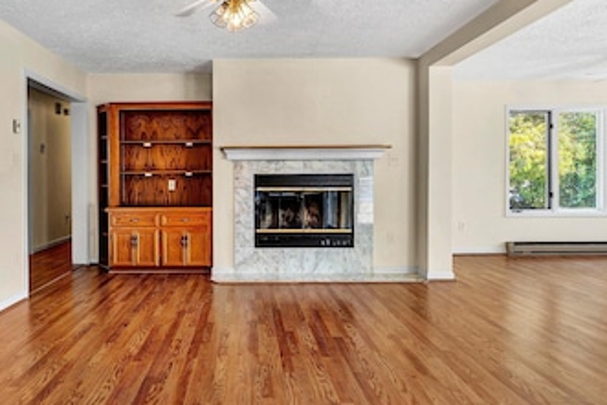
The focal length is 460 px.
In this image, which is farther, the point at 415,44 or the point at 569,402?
the point at 415,44

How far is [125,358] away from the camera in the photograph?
2961 millimetres

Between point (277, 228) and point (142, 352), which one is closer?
point (142, 352)

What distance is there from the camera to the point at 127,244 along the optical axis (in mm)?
5658

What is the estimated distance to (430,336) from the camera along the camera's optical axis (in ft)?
12.1

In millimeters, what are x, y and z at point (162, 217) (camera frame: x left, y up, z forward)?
(1850, -183, 5691)

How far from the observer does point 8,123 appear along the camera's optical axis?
3.85 meters

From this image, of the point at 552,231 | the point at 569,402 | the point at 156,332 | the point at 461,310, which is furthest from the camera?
the point at 552,231

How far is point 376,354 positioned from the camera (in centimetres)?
325

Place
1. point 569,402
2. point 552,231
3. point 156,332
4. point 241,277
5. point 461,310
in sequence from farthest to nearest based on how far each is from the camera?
1. point 552,231
2. point 241,277
3. point 461,310
4. point 156,332
5. point 569,402

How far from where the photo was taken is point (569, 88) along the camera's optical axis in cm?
782

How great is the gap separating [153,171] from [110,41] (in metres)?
2.03

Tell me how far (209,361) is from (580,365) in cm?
236

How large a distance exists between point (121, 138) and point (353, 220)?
3.26m

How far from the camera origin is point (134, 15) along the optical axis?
378cm

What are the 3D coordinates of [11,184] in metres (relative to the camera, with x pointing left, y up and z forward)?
(2.75, 0.17, 3.95)

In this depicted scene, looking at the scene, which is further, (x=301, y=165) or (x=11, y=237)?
(x=301, y=165)

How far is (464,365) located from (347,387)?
88 centimetres

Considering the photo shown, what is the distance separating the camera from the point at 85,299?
4.36 metres

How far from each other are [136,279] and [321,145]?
2.79 meters

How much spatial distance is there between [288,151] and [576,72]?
14.6 feet

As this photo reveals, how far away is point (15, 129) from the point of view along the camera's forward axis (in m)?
3.97

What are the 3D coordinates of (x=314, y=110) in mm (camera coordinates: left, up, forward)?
(-83, 1139, 5687)
